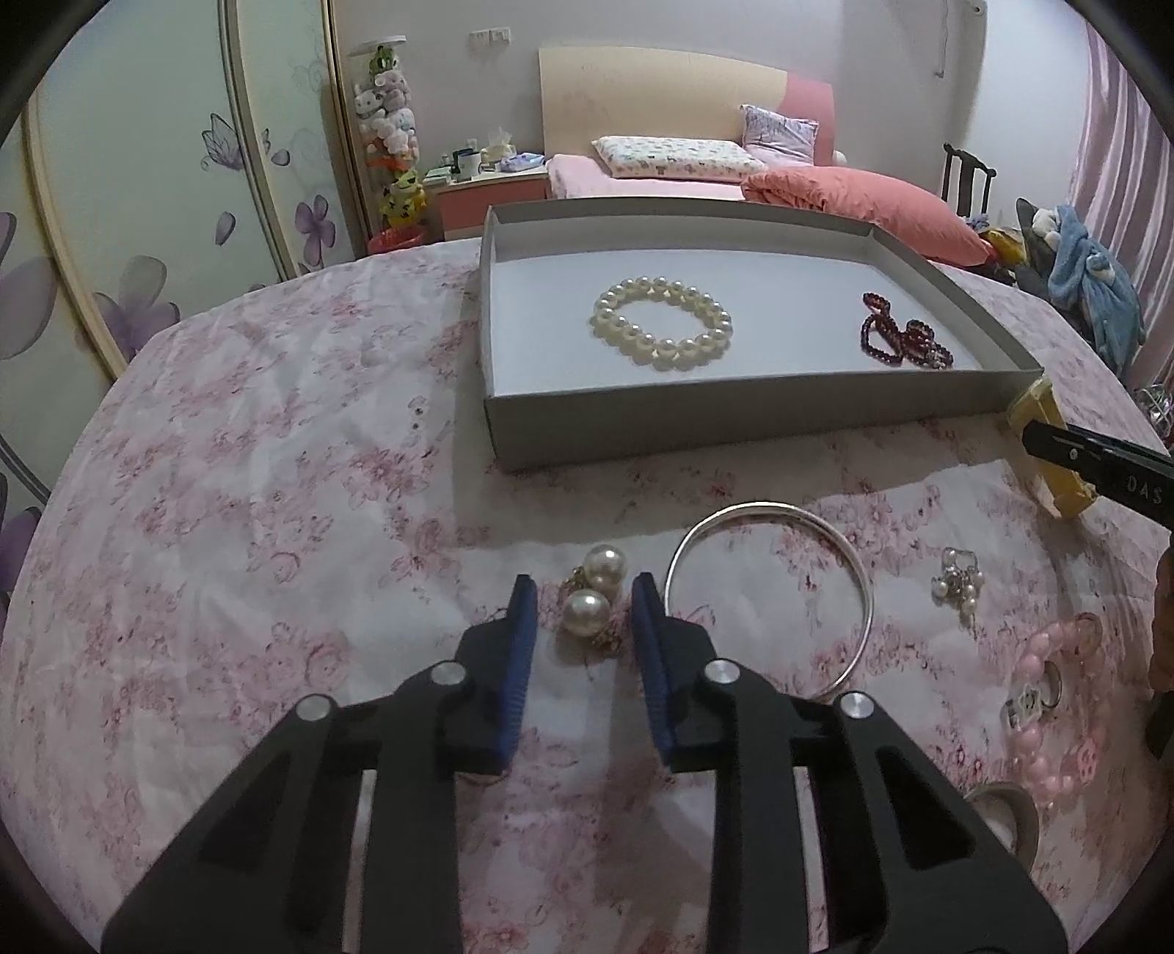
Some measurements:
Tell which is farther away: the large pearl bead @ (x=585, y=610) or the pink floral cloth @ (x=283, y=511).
pink floral cloth

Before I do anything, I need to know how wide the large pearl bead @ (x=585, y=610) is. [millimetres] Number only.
13

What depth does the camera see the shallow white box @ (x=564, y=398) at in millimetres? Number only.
135

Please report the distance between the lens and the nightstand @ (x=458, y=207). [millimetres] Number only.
1520

